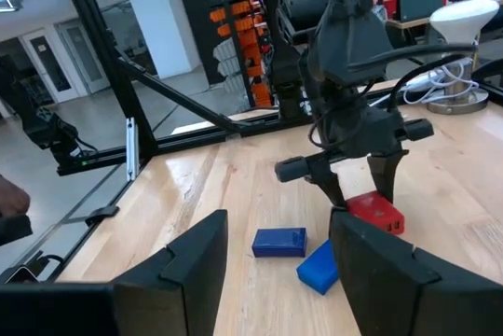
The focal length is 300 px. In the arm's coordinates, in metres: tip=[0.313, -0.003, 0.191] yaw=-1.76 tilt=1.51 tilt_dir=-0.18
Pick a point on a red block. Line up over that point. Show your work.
Red block: at (375, 210)
Going straight down, the gripper lands: below the picture
Offset right in the picture ≈ 0.100 m
Offset up in the picture ≈ 0.200 m
Picture right, in the arm's axes = (cos(yaw), sin(yaw)) = (cos(-1.76), sin(-1.76)) = (-0.188, -0.982)
Picture up, in the arm's axes = (-sin(yaw), cos(yaw)) = (0.982, -0.188)
Move = offset right × picture right + offset up × picture up = 0.100 × (-0.188, -0.982) + 0.200 × (0.982, -0.188) = (0.178, -0.136) m
Goal = tip + move = (0.313, -0.003) + (0.178, -0.136) = (0.491, -0.139) m
Length of the move = √(0.178² + (-0.136)²) = 0.224 m
Lined up before moving (within 0.02 m)? 0.224 ≥ 0.02, so no
